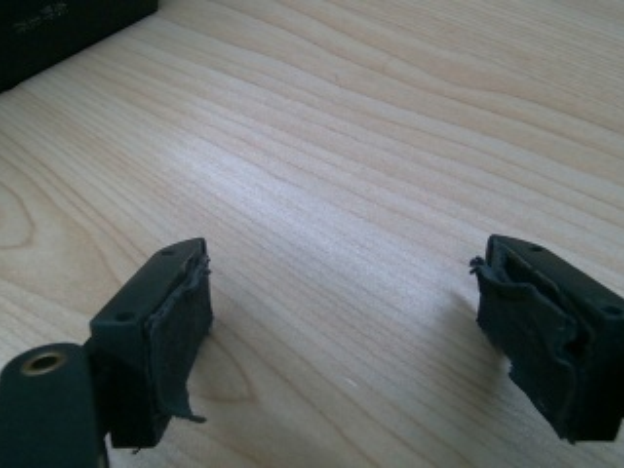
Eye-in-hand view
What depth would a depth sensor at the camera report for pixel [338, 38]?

Pixel [338, 38] lies at roughly 16.1 centimeters from the camera.

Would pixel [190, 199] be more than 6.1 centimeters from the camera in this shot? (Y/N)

Y

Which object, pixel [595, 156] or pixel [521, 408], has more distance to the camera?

Of the two, pixel [595, 156] and pixel [521, 408], the farther is pixel [595, 156].

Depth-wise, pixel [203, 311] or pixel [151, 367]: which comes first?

Of pixel [203, 311] and pixel [151, 367], the shallower in depth is pixel [151, 367].

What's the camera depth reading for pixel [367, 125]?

Measured from the camera, pixel [367, 125] is 13.9 centimeters away.

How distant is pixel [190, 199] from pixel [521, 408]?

The segment joining pixel [521, 408] and pixel [190, 199] has a length of 10.1 centimeters.

